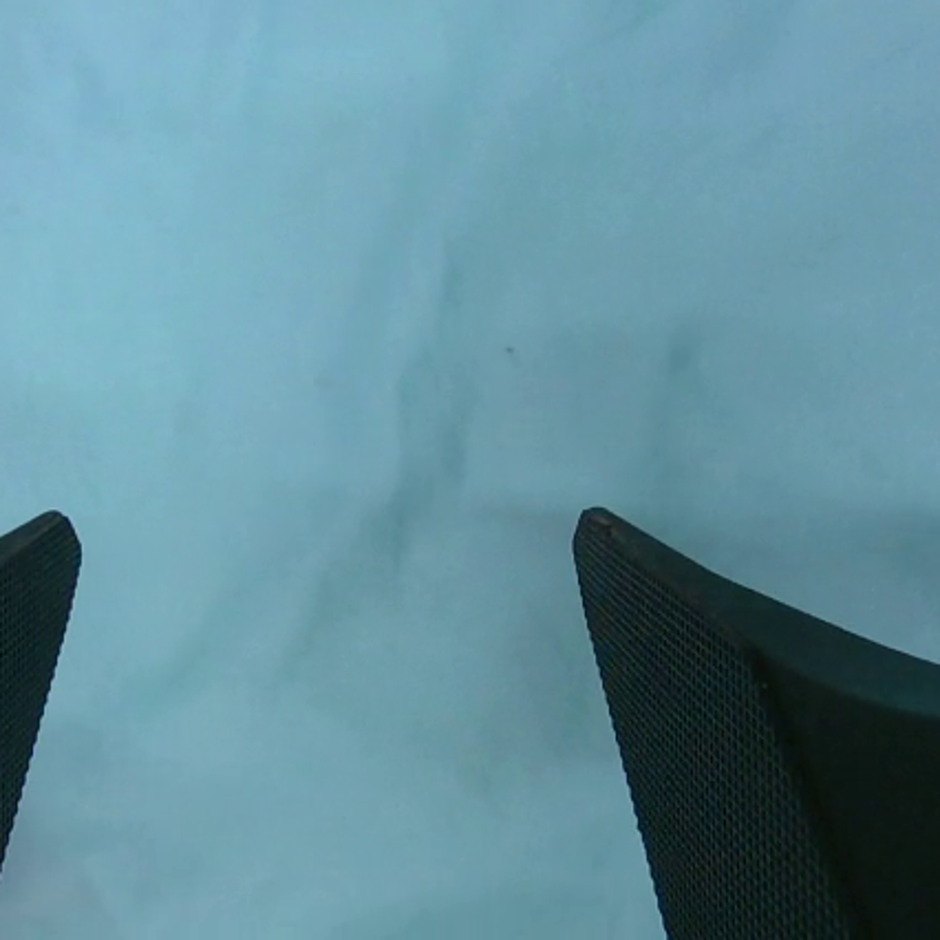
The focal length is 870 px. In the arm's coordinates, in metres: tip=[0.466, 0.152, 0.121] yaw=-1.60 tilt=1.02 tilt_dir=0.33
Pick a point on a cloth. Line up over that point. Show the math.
Cloth: at (316, 235)
Going straight down, the gripper lands at: (519, 502)
Offset right in the image ≈ -0.062 m
Offset up in the image ≈ 0.083 m
Image right, in the arm's axes = (cos(yaw), sin(yaw)) = (cos(-1.60), sin(-1.60)) = (-0.029, -1.000)
Image up, in the arm's axes = (-sin(yaw), cos(yaw)) = (1.000, -0.029)
Move = offset right × image right + offset up × image up = -0.062 × (-0.029, -1.000) + 0.083 × (1.000, -0.029) = (0.085, 0.060) m
Target = tip + move = (0.466, 0.152) + (0.085, 0.060) = (0.551, 0.212) m
Distance to move = √(0.085² + 0.060²) = 0.104 m
Lined up already (within 0.02 m)? 0.104 ≥ 0.02, so no
